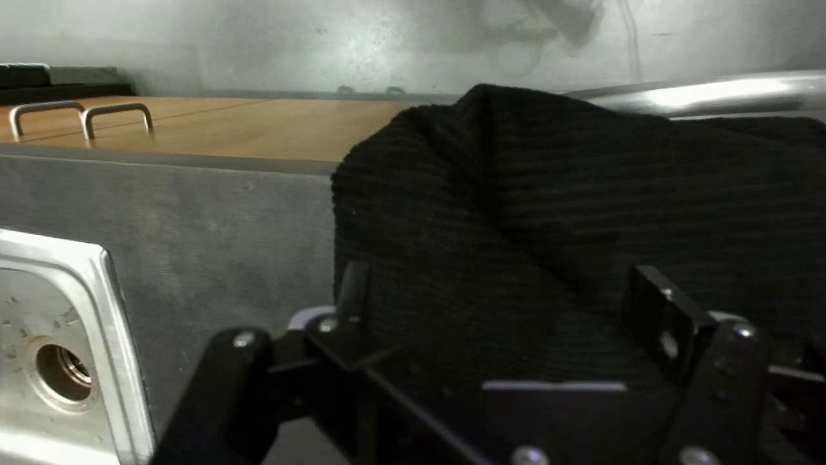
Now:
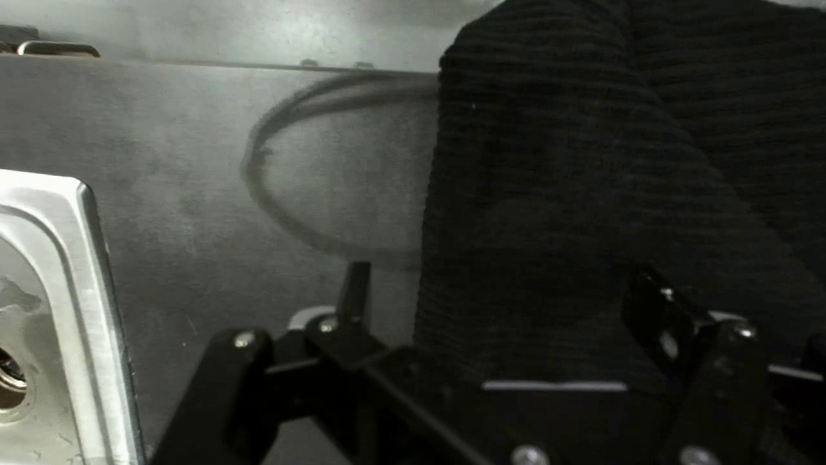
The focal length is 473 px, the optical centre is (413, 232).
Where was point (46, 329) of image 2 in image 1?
[90, 350]
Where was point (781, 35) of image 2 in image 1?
[611, 150]
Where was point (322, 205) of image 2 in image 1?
[269, 271]
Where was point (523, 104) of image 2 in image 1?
[387, 214]
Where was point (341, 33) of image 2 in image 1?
[373, 61]
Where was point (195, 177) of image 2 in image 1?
[179, 247]
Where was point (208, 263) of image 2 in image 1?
[193, 310]
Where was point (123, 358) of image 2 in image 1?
[139, 376]
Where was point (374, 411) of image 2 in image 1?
on the gripper
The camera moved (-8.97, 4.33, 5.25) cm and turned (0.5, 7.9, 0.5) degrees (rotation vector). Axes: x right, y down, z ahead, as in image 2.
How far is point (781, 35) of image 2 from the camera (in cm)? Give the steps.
Same point in image 1: (611, 150)
Lens distortion: small
With the camera's turn undone = (611, 150) rotated by (-0.5, -7.9, -0.5) degrees = (537, 157)
Disparity in x = 537 - 781 = -244 px
Pixels from centre = 537 - 413 = 124 px
Depth = (focal length * move right - pixels from centre * move ahead) / disparity = (473 * (-8.97) - 124 * 5.25) / (-244) = (-4242.81 - 651) / (-244) = -4893.81 / (-244) = 20.1 cm
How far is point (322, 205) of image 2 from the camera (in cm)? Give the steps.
Same point in image 1: (269, 271)
Lens distortion: small
With the camera's turn undone = (269, 271) rotated by (-0.5, -7.9, -0.5) degrees = (194, 279)
Disparity in x = 194 - 322 = -128 px
Pixels from centre = 194 - 413 = -219 px
Depth = (focal length * move right - pixels from centre * move ahead) / disparity = (473 * (-8.97) - (-219) * 5.25) / (-128) = (-4242.81 - (-1149.75)) / (-128) = -3093.06 / (-128) = 24.2 cm
